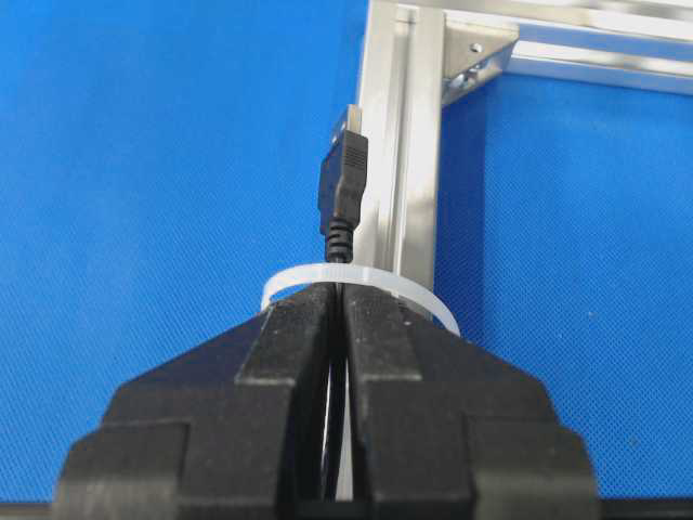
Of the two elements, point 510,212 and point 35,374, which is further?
point 510,212

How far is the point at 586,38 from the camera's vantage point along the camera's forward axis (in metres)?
0.270

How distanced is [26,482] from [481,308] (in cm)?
15.2

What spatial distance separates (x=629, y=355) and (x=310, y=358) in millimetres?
163

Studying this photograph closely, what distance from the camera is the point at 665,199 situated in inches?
10.53

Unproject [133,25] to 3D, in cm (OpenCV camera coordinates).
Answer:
(-8.6, -10.1, 29.1)

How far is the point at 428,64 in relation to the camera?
25.7 cm

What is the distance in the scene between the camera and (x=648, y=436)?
0.224 m

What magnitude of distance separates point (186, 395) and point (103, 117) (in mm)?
206

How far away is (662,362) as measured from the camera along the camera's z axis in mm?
236

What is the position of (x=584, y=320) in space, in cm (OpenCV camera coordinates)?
(8.3, 1.7, 24.1)

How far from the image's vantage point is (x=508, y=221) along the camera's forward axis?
0.258m

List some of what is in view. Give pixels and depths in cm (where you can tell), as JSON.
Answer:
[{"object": "thin black wire", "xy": [342, 206]}, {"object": "silver aluminium frame bar", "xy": [417, 141], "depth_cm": 24.3}]

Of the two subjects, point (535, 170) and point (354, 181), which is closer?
point (354, 181)

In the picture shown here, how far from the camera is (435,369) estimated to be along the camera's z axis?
3.83 inches

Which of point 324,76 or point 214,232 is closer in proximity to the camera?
point 214,232

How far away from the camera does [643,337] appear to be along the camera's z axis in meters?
0.240

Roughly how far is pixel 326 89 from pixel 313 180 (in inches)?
1.75
